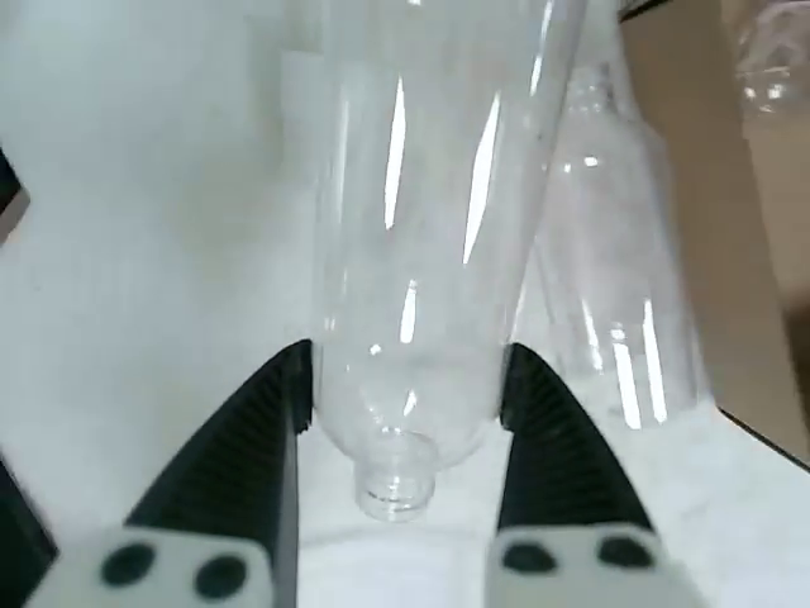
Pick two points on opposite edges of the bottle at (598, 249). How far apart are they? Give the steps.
True size ≈ 4.6 cm
Edge pixels: (540, 261), (670, 236)
Apparent size = √((670 - 540)² + (261 - 236)²) = 132 px
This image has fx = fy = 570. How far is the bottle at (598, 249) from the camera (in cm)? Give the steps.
Distance from the camera = focal length · true size / apparent size = 570 · 4.6 / 132 = 19.9 cm
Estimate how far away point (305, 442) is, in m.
0.21
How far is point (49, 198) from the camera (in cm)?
17.9
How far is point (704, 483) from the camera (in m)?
0.23
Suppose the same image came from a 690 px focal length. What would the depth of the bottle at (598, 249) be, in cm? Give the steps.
Distance from the camera = focal length · true size / apparent size = 690 · 4.6 / 132 = 24.0 cm
